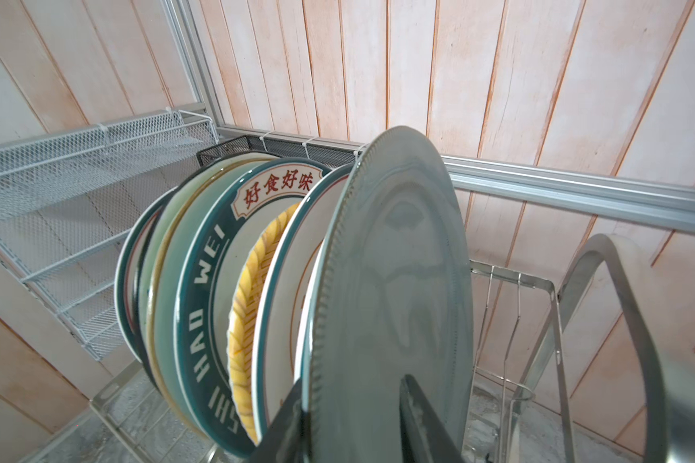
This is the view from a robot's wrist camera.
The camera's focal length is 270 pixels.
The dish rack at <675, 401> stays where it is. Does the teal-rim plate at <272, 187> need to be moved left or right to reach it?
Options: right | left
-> right
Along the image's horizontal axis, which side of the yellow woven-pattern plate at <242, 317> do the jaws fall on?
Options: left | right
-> right
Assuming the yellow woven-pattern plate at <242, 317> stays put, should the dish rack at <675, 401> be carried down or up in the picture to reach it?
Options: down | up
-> up
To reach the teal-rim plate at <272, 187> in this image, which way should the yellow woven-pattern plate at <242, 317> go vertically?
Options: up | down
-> up
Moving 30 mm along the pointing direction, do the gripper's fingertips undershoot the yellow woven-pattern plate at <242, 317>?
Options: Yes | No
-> Yes
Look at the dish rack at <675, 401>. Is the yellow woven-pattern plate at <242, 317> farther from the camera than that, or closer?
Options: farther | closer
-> farther
